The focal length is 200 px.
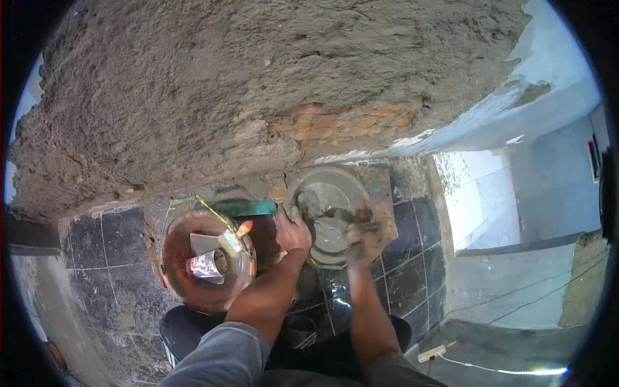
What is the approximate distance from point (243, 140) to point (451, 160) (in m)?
1.30

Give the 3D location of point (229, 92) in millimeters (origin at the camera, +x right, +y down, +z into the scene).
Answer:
(-133, -168, 274)

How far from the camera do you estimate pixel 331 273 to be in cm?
73.2

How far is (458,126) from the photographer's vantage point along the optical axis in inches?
25.28

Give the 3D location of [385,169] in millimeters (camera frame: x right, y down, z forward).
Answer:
(371, -131, 937)

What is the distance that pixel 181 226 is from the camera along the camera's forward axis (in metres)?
0.48

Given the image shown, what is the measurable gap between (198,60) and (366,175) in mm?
821

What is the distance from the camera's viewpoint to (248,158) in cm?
57.8

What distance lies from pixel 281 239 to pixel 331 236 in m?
0.16

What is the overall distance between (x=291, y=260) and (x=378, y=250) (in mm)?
211

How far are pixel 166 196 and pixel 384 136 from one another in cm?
85.0

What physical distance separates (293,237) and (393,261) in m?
0.60

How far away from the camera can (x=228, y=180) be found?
0.70 metres

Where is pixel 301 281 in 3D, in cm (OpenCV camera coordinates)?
(-3.7, 33.1, 71.1)

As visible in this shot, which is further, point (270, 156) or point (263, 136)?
point (270, 156)

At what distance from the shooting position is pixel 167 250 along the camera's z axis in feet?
1.41

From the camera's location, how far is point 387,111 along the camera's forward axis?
0.51m

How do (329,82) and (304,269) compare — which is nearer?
(329,82)

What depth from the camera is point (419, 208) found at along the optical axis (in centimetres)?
99.5

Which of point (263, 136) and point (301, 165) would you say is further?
point (301, 165)

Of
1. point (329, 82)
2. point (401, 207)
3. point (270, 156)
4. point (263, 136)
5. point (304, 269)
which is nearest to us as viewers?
point (329, 82)

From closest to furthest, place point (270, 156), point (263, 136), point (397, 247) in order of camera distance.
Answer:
point (263, 136)
point (270, 156)
point (397, 247)

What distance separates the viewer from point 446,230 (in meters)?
0.99
